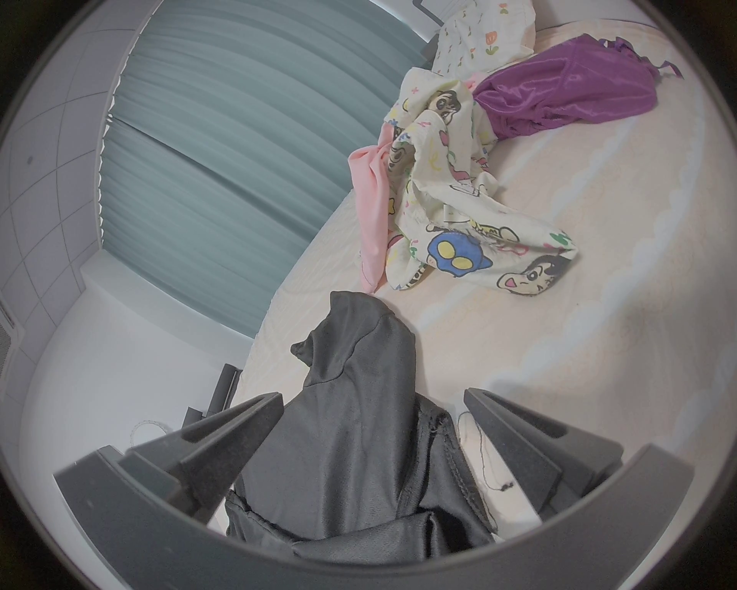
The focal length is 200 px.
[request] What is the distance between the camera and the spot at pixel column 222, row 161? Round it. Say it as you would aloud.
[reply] forty-two inches
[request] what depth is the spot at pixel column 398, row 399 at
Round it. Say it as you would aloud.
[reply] five inches
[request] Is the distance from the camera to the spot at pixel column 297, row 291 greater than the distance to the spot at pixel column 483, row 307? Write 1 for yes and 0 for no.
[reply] 1
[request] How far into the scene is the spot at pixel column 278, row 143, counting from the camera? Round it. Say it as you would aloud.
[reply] forty-two inches
